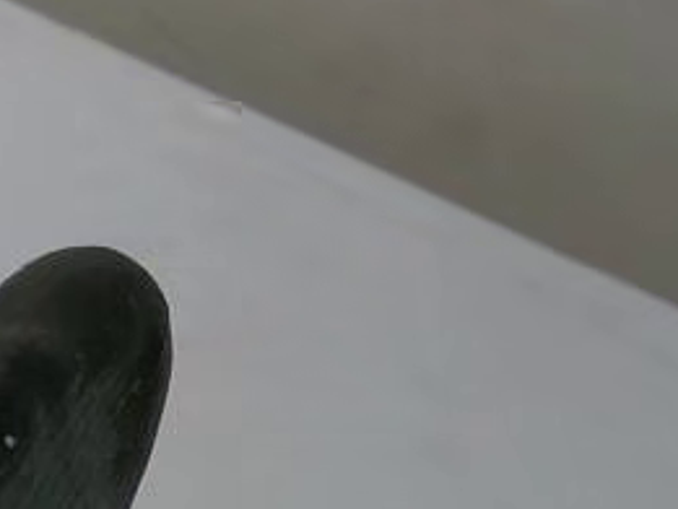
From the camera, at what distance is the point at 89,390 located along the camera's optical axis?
8.1 centimetres

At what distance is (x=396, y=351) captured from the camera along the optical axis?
38.1 centimetres

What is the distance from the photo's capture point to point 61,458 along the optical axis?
0.248 ft

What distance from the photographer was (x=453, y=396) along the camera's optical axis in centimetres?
36.3

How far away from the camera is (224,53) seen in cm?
80.2

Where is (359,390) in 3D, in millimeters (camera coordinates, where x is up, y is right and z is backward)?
(-46, 8, -356)

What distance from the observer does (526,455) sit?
341 mm

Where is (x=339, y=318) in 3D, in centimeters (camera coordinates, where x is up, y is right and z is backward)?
(-2.3, 0.1, -39.4)

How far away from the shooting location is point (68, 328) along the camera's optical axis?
0.274 ft

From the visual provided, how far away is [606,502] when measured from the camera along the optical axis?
0.326 metres

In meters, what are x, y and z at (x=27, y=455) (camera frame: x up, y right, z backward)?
(-0.013, -0.020, -0.069)

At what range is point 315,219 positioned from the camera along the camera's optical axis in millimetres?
460
